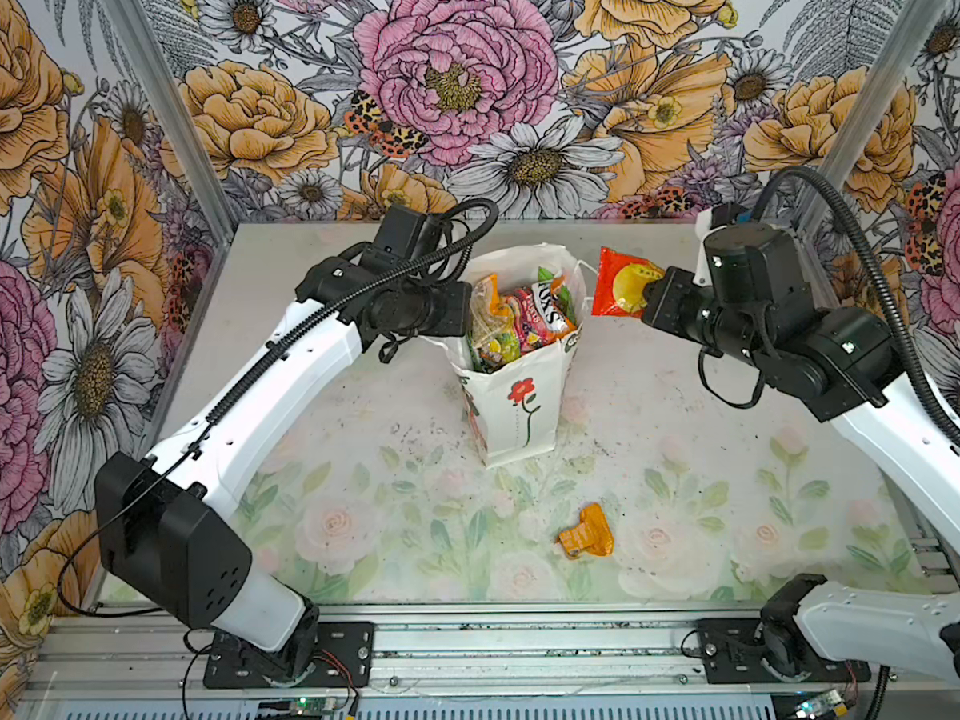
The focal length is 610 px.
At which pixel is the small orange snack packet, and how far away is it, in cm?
(592, 536), 83.8 cm
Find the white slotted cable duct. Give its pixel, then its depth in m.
(737, 716), 0.723 m
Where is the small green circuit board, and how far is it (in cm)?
(810, 709), 72.9 cm
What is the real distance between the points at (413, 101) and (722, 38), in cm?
51.9
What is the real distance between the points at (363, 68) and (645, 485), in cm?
79.5
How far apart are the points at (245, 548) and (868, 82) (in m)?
1.138
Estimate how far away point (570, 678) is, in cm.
74.7
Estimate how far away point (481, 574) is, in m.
0.815
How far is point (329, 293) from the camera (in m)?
0.540
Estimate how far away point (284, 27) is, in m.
0.943
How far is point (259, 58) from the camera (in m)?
0.985
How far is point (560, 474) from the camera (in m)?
0.908
